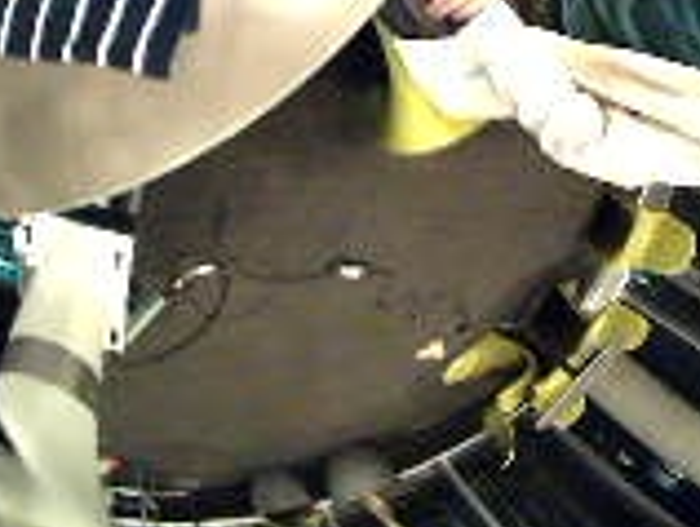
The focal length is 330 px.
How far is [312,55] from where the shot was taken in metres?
0.228

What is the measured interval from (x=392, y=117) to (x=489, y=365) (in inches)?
87.57

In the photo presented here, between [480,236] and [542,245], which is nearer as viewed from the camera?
[480,236]

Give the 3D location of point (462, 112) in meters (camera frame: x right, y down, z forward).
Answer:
(0.234, -0.292, 0.607)

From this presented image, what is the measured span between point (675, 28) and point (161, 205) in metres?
1.341

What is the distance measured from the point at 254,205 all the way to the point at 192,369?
3.099 feet

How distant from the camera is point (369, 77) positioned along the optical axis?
0.972m

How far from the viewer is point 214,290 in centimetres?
132.0

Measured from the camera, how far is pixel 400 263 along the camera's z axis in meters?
1.586

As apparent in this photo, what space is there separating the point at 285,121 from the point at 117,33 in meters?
0.872

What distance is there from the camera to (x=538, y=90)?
0.406 m

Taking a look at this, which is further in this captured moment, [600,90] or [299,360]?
[299,360]

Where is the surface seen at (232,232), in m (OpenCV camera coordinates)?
(-0.409, -0.089, 1.171)

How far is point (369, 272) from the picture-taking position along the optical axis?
1543mm

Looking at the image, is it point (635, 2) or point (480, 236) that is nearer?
point (635, 2)

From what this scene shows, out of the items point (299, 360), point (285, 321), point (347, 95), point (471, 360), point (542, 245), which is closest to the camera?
point (347, 95)

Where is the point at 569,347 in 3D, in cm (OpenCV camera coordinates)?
(175.8, 85.6, 260.7)

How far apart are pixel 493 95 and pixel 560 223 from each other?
1899 millimetres

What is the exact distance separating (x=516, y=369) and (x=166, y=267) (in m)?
2.475

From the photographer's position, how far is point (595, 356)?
6.253ft

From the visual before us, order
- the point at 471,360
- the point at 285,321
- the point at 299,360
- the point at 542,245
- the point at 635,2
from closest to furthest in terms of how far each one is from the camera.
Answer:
the point at 635,2 < the point at 285,321 < the point at 299,360 < the point at 542,245 < the point at 471,360

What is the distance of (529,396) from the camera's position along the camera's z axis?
2.836 metres

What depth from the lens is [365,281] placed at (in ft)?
5.155
